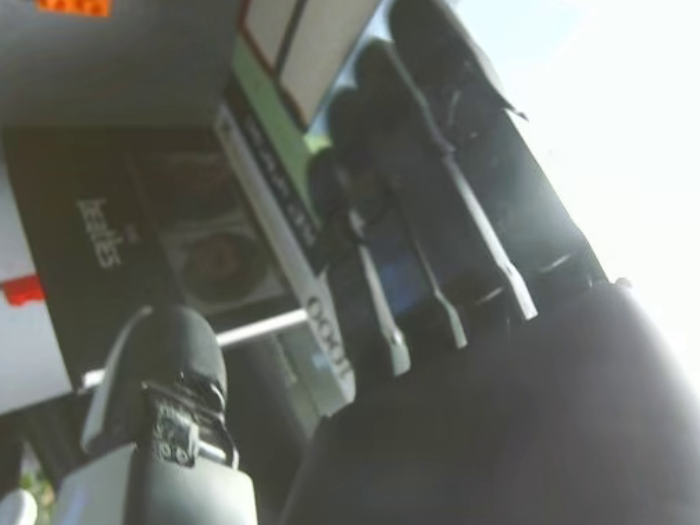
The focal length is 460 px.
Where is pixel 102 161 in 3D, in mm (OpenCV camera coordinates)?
(-129, -53, 260)

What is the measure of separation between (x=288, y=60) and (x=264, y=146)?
51 mm

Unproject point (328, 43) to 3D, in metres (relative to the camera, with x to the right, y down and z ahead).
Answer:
(-0.009, -0.094, 0.204)

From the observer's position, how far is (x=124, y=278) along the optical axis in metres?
0.229

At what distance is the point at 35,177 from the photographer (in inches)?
9.33

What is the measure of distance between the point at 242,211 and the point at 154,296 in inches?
2.88

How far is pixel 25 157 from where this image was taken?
0.791 feet

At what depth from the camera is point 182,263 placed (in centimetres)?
24.9

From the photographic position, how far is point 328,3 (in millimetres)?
201

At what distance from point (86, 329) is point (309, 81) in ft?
0.485

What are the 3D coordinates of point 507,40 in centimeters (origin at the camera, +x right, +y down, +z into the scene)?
(8.0, -11.2, 22.8)

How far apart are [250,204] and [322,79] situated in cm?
9.6

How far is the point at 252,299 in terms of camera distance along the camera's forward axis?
25.5 centimetres

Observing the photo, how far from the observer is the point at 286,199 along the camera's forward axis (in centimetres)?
24.8

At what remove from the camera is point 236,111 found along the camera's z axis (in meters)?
0.285

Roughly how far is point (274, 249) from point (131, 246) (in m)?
0.070

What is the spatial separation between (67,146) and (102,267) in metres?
0.073

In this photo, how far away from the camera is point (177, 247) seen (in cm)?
25.2
